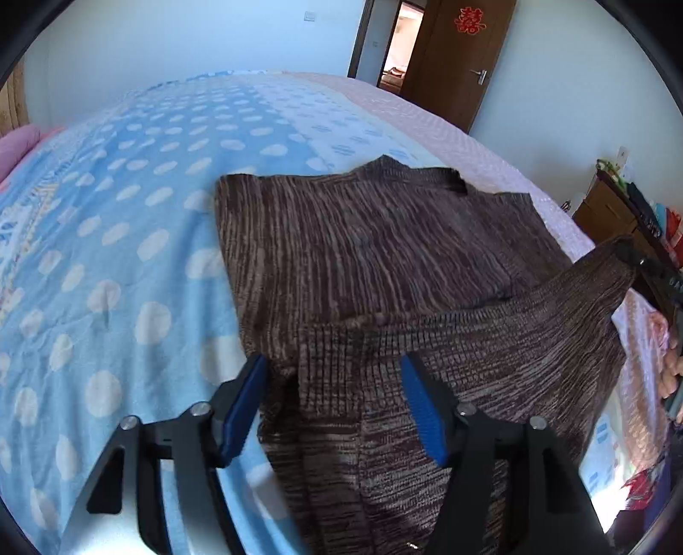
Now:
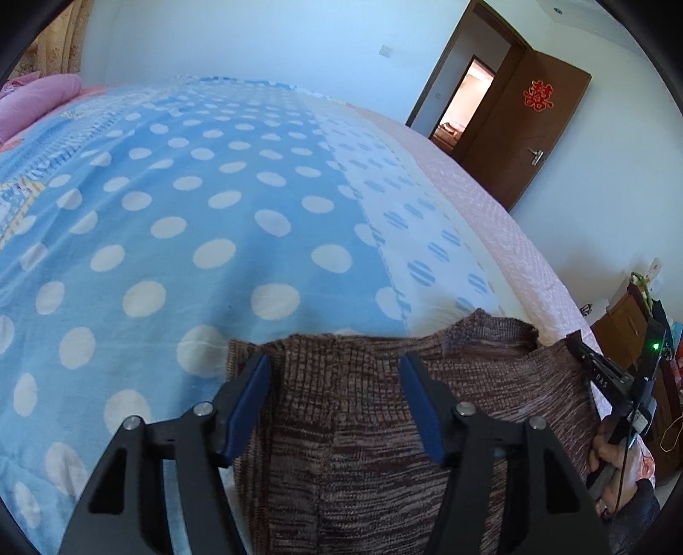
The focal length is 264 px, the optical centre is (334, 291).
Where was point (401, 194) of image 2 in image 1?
[329, 117]
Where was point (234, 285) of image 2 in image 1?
[214, 174]
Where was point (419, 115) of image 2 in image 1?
[361, 66]
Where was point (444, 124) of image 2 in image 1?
[391, 69]
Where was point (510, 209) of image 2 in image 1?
[468, 130]
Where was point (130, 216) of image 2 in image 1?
[137, 170]
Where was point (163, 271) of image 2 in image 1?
[168, 182]
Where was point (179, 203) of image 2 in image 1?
[168, 154]
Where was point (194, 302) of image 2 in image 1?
[191, 186]
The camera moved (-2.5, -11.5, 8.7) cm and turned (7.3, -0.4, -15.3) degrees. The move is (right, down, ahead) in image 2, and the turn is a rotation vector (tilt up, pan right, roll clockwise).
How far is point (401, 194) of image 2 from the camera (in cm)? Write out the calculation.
Same point in image 1: (329, 117)
Lens distortion: too large to triangulate
Estimated depth ≈ 34.7 cm
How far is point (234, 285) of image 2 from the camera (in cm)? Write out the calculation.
Same point in image 1: (214, 174)
Lens distortion: too large to triangulate
Estimated depth ≈ 16.0 cm
